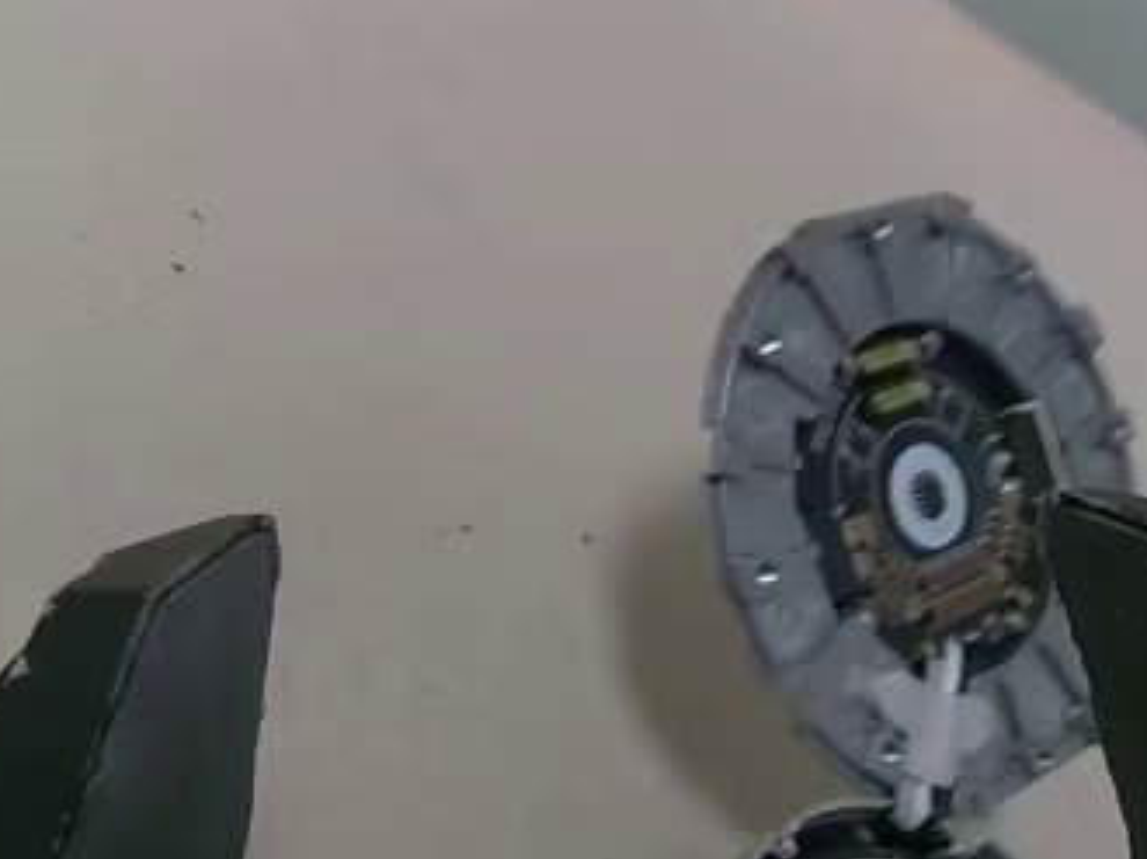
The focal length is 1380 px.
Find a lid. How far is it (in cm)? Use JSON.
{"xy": [901, 387], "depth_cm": 20.7}
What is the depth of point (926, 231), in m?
0.21
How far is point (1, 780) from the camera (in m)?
0.07
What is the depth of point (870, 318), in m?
0.21
